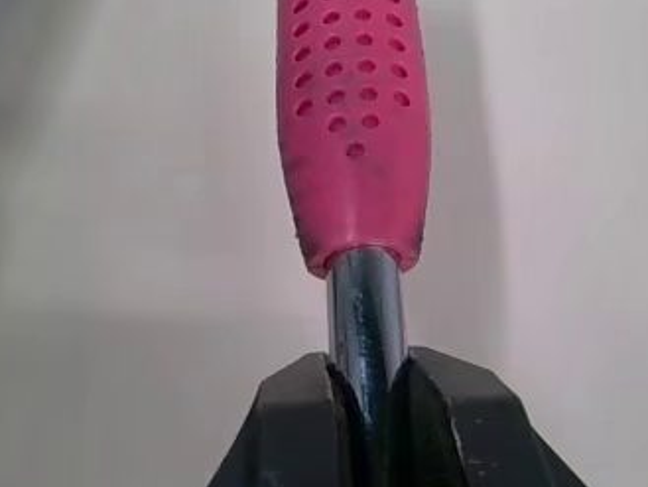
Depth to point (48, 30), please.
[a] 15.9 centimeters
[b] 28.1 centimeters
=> a
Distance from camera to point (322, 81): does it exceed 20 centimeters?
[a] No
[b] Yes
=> a
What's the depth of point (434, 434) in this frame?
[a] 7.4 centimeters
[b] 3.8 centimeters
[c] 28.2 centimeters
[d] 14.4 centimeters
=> a
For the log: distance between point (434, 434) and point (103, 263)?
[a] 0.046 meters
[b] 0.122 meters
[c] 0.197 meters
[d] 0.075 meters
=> d
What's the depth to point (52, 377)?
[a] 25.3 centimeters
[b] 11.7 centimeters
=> b
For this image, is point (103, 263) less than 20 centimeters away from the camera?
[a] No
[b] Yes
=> b
